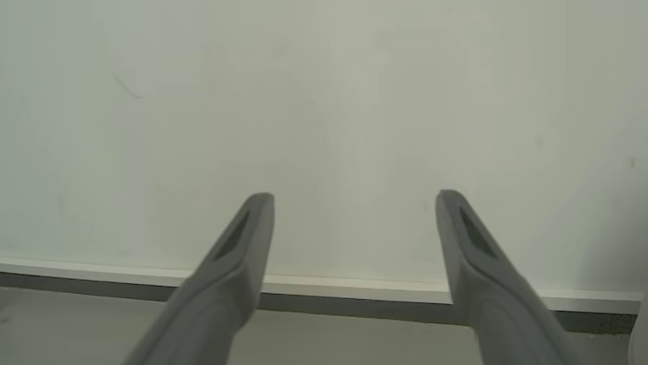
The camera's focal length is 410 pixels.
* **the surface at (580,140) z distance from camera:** 350 mm
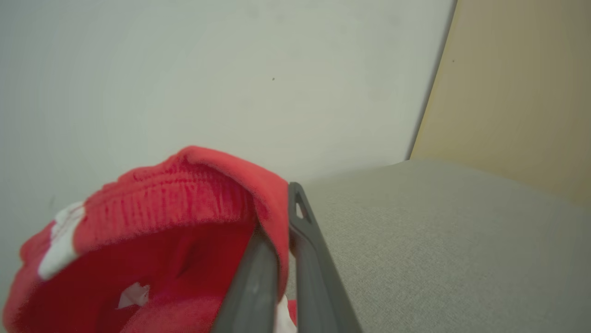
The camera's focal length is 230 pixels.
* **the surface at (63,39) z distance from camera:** 253 mm
